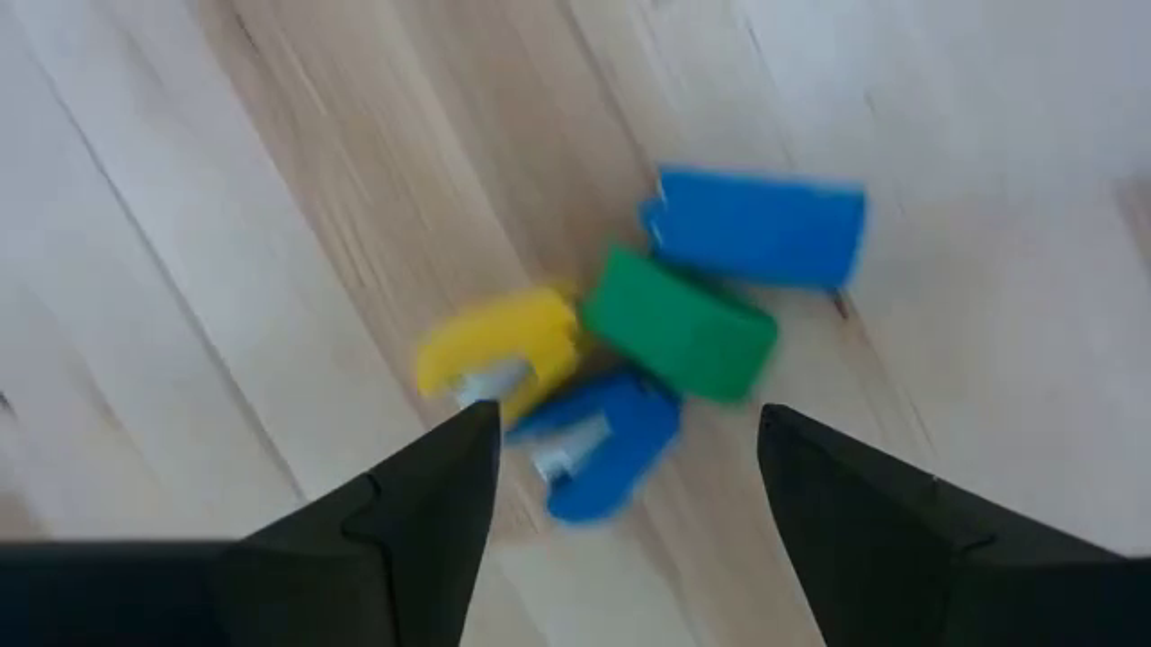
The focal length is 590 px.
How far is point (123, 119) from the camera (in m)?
0.142
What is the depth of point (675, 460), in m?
0.138
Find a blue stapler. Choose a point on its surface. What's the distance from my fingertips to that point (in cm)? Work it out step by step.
Where the fingertips would meet: at (632, 425), depth ≈ 10.9 cm
Blue stapler: at (756, 227), depth ≈ 10.2 cm
Forward = object depth - fingertip depth = 10.2 - 10.9 = -0.7 cm
Right of the fingertips ≈ 2.1 cm
Down from the fingertips ≈ -3.6 cm
Straight-line distance = √(forward² + right² + down²) = √((-0.7)² + 2.1² + (-3.6)²) = 4.2 cm
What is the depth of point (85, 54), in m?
0.139
